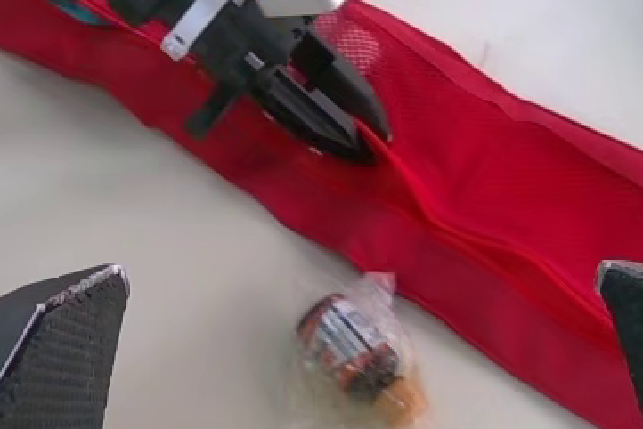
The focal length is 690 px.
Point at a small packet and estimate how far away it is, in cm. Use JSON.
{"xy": [355, 413], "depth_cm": 29.8}
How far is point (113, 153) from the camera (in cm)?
37.3
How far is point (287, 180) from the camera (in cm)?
36.9
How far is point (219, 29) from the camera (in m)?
0.31
